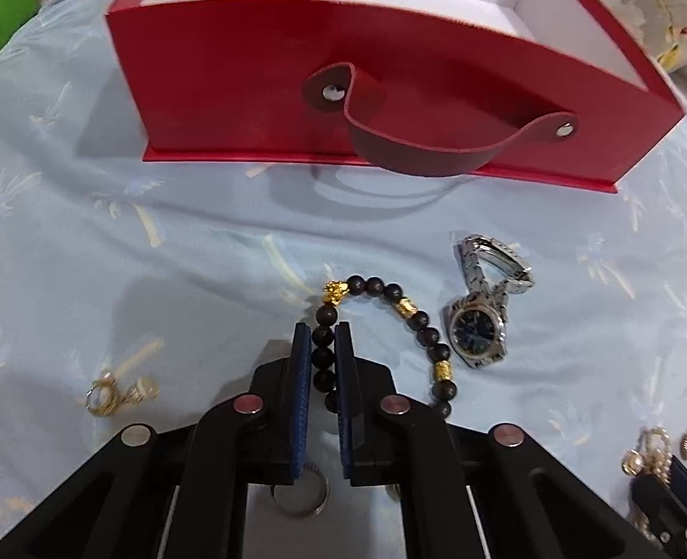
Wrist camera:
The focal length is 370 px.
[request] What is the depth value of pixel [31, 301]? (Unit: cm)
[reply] 12
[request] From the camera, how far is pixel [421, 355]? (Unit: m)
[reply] 0.14
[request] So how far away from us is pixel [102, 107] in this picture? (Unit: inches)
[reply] 7
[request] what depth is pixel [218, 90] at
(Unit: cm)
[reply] 14
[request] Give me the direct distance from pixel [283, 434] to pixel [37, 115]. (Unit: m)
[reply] 0.27
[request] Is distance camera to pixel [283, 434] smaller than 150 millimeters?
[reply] Yes
